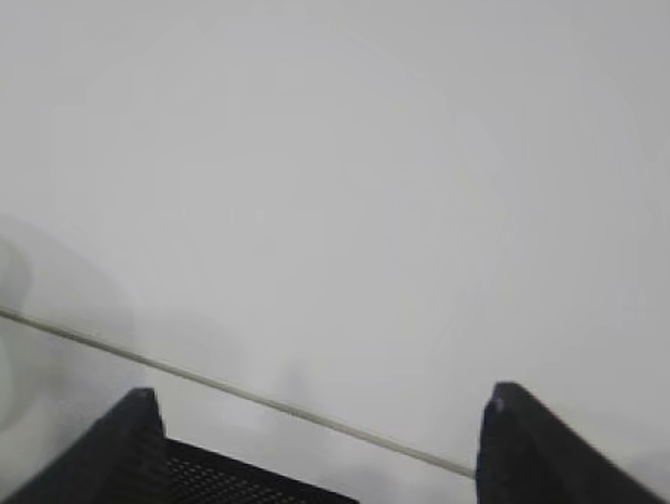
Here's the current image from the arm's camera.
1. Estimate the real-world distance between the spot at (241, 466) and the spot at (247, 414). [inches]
In the real scene, the spot at (241, 466) and the spot at (247, 414) are separated by 5.2 inches, point to point.
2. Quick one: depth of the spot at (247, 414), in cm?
Along the camera's viewing axis, the spot at (247, 414) is 31.7 centimetres out.
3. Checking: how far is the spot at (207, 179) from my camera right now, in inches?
The spot at (207, 179) lies at roughly 16.2 inches from the camera.
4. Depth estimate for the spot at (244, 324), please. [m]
Measured from the camera, the spot at (244, 324) is 0.349 metres away.
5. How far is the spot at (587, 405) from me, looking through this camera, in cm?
In camera coordinates, the spot at (587, 405) has a depth of 34.4 centimetres.
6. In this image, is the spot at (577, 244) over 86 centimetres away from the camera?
No
